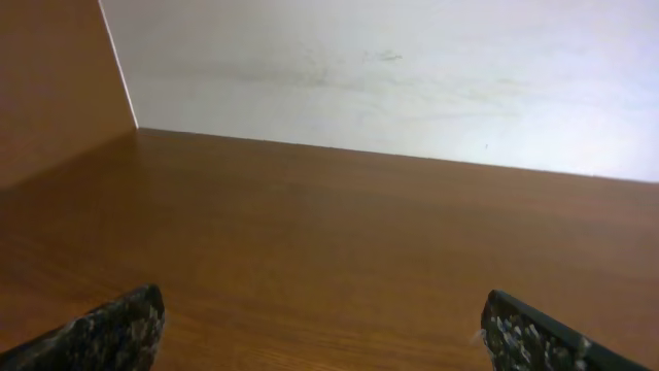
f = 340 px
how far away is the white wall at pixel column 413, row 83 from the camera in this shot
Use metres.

0.554

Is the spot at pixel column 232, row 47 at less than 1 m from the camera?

yes

